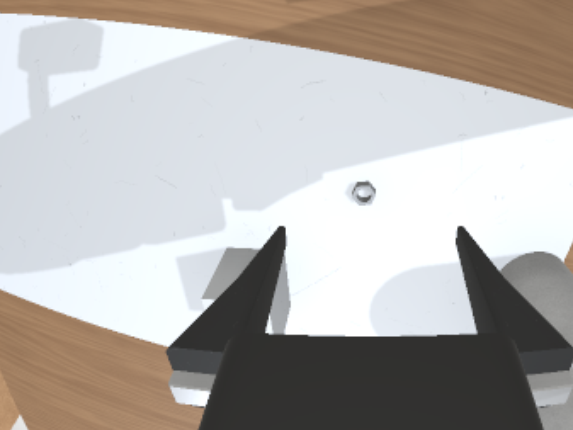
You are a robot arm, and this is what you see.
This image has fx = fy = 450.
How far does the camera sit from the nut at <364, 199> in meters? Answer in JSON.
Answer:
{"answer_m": 0.273}
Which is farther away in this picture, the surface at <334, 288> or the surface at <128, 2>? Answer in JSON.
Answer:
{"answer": "surface at <334, 288>"}
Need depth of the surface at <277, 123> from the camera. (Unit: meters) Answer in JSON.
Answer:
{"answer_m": 0.263}
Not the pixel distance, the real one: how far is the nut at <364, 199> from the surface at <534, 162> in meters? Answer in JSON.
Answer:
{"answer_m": 0.108}
